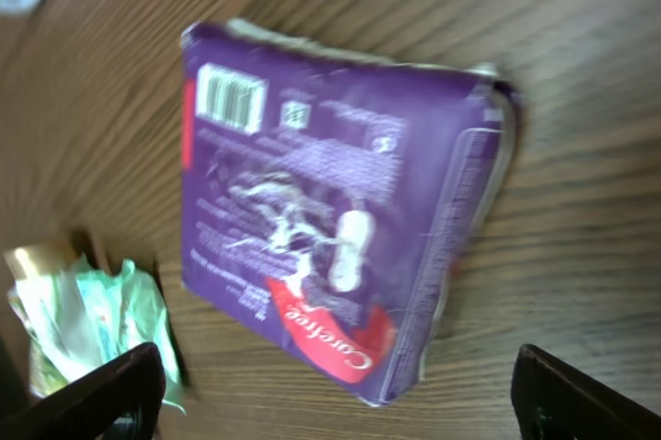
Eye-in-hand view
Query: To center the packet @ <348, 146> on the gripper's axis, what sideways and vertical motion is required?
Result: 4 mm to the right, 39 mm up
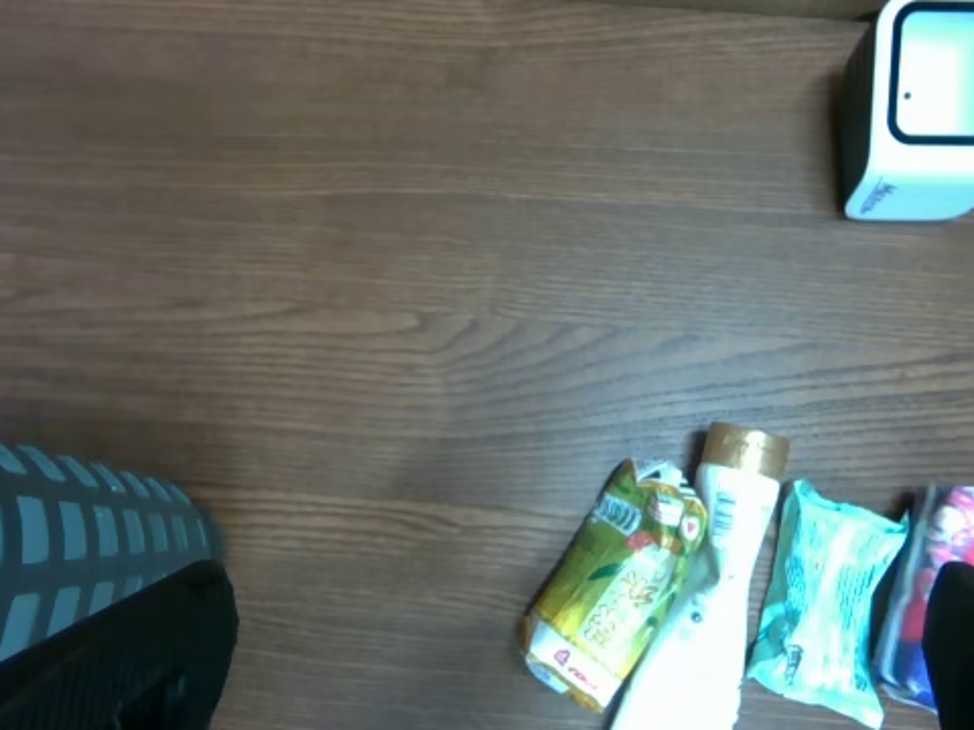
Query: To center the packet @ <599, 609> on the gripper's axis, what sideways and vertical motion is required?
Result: 17 mm to the right, 205 mm down
